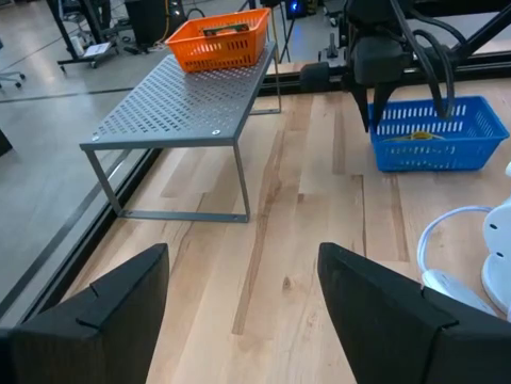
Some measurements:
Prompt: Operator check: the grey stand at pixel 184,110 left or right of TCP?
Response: left

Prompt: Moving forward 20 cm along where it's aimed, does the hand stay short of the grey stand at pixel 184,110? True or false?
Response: true

